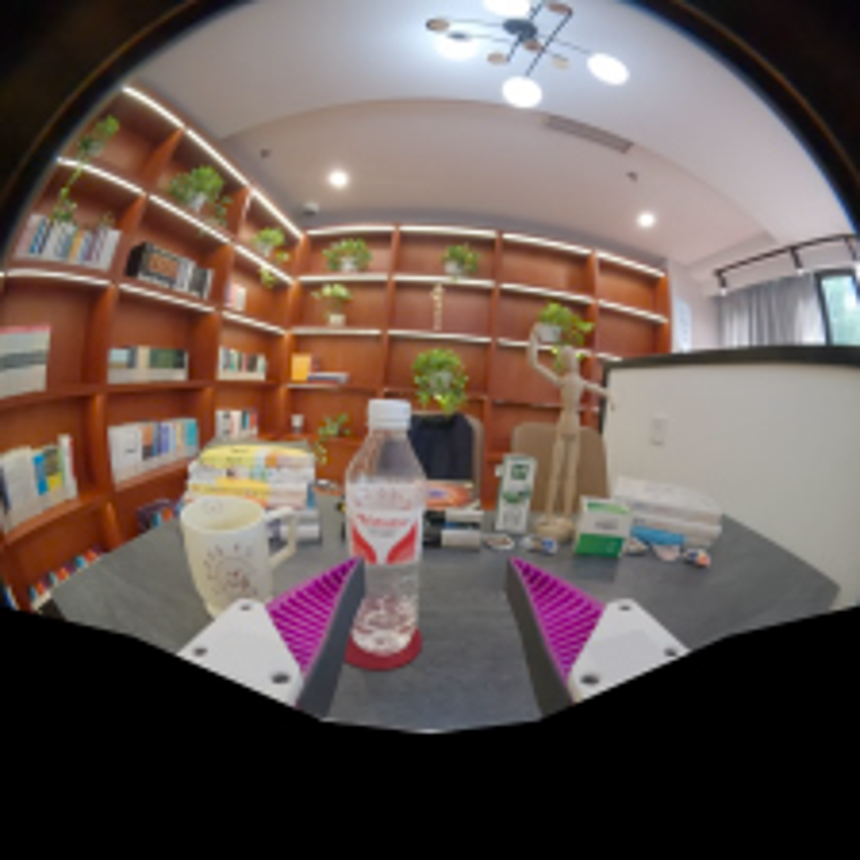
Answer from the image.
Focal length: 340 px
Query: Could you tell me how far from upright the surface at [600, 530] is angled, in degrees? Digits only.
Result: 0
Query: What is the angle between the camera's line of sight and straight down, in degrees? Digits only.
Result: 82
